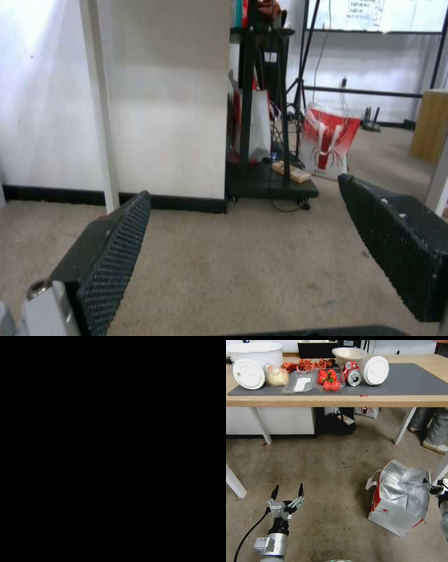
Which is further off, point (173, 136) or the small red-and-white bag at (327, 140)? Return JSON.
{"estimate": "small red-and-white bag at (327, 140)"}
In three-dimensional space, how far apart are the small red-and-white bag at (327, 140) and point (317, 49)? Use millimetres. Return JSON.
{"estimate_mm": 1839}
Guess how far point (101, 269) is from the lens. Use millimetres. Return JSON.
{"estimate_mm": 74}
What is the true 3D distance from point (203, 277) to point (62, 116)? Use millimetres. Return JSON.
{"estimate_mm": 708}
